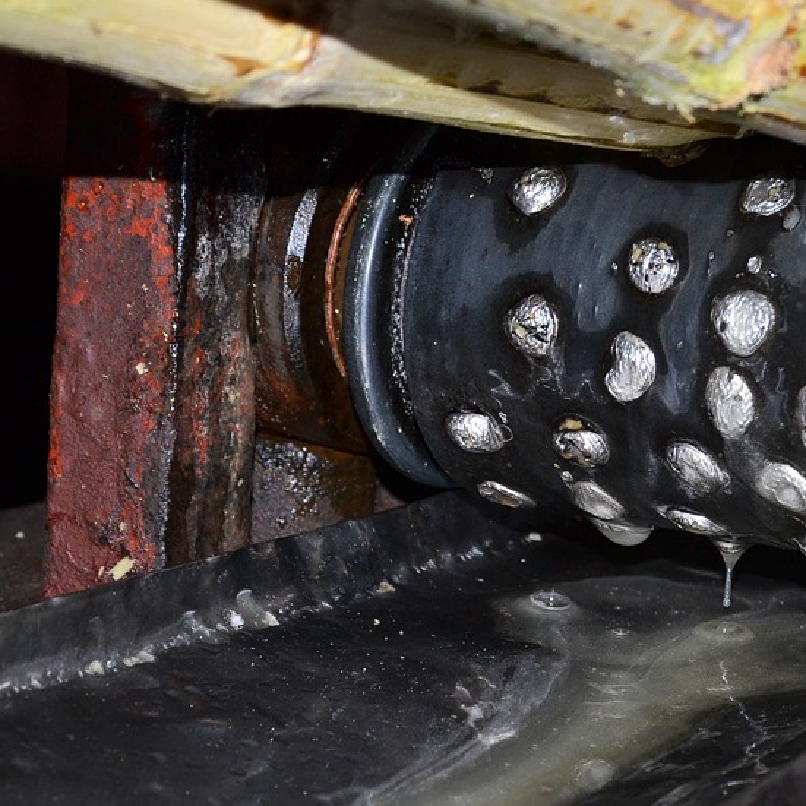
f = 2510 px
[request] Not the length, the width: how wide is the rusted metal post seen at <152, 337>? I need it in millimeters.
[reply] 61 mm
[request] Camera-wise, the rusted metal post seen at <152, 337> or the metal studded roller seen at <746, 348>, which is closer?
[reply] the metal studded roller
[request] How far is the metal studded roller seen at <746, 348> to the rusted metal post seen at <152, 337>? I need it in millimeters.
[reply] 210 mm
